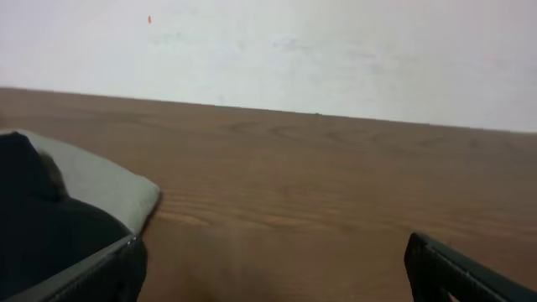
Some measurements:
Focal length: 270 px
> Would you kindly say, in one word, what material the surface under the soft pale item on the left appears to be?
Wood
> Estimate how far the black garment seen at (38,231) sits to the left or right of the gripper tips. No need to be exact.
left 159 millimetres
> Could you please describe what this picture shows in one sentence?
A brown wood-grain surface in front of a white background, with soft black and pale grey items that look like fabric on the left and dark gripper fingers at the lower corners.
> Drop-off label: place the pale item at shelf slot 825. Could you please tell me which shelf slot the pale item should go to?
Shelf slot 825
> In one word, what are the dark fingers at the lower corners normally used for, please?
Gripping
